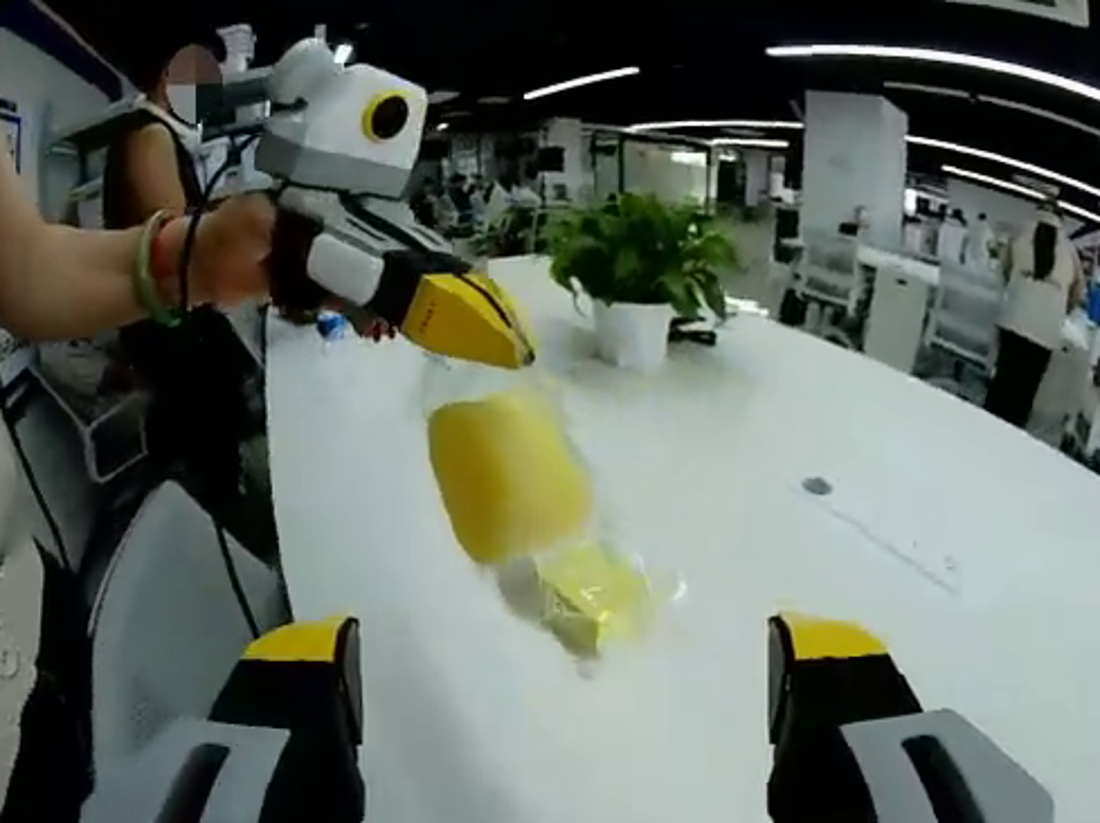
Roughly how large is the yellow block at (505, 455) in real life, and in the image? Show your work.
True size ≈ 6.7 cm
Edges: (488, 399), (535, 551)
Size in the image = √((535 - 488)² + (551 - 399)²) = 159 px
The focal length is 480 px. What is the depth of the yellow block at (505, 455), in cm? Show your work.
Depth = focal length × true size / size in the image = 480 × 6.7 / 159 = 20.2 cm
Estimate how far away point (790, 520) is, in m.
0.50
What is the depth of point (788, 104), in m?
4.07
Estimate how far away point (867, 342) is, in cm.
267.8
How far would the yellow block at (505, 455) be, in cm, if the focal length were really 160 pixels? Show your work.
Depth = focal length × true size / size in the image = 160 × 6.7 / 159 = 6.7 cm
